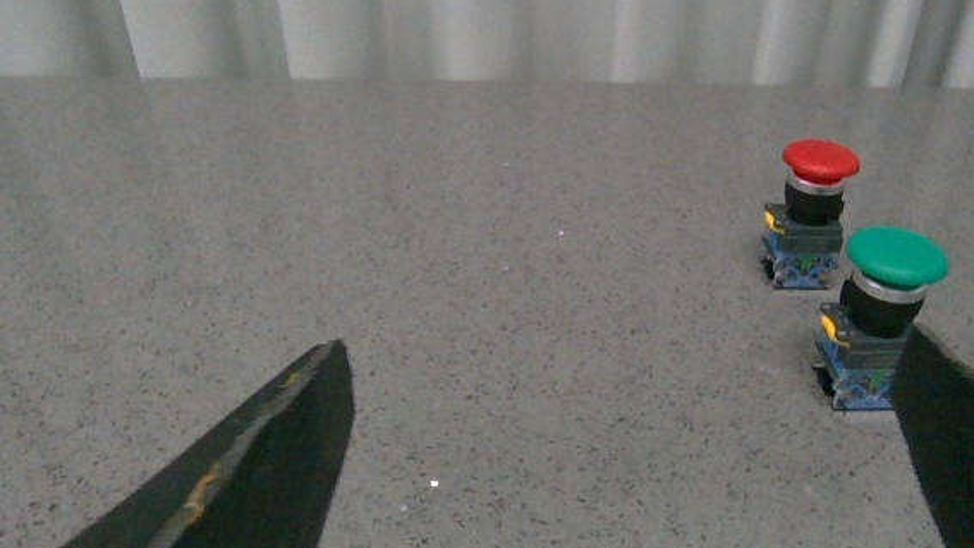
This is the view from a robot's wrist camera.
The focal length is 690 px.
In this image, the green button @ [890, 255] sits on the gripper's right.
The forward distance from the fingertips along the gripper's pointing direction to the green button @ [890, 255] is 5.9 inches.
To line the gripper up with the red-capped button @ [818, 160], it needs to move 5.0 inches right.
